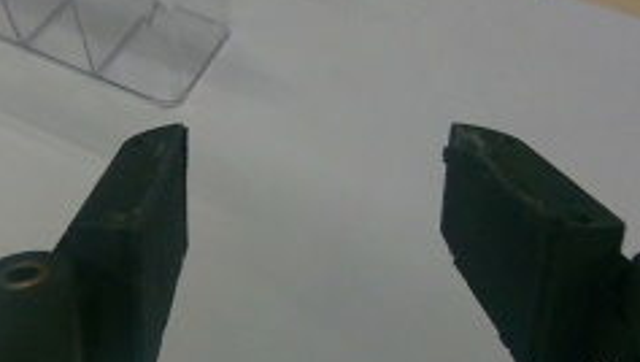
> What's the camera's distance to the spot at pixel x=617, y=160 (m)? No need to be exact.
approx. 0.27 m
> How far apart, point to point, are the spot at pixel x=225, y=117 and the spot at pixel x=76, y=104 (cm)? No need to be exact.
approx. 7 cm
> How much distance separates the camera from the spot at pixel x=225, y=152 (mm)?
approx. 248 mm
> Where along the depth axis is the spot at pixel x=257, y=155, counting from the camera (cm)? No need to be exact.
approx. 25 cm
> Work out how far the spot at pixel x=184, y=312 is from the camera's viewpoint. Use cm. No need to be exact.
approx. 21 cm
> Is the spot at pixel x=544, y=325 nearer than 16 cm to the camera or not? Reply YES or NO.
YES
